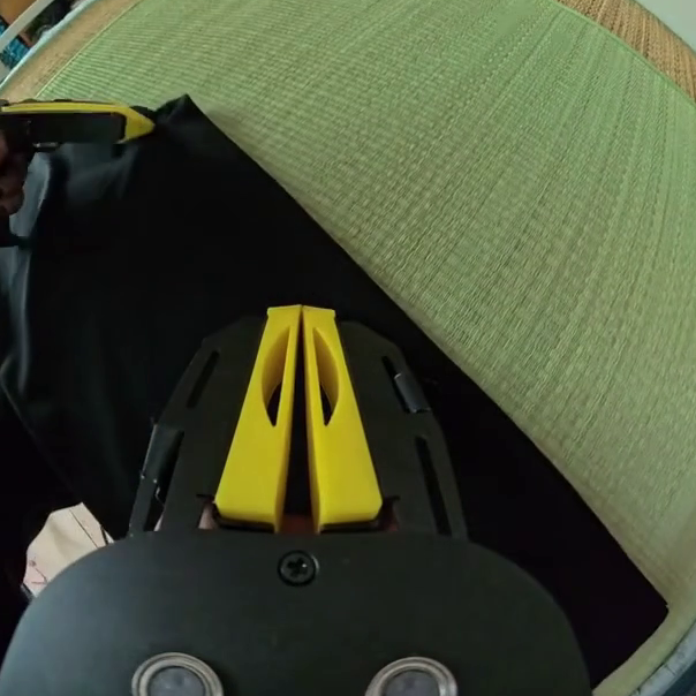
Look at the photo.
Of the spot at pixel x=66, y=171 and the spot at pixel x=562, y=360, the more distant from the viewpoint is the spot at pixel x=66, y=171.
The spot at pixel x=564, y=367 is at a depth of 11 inches.
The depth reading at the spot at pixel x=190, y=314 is 12 inches.
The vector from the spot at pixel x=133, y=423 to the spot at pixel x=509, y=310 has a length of 16 inches.
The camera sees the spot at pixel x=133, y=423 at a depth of 11 inches.
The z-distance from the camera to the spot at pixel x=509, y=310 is 12 inches.
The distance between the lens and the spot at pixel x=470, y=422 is 11 inches.
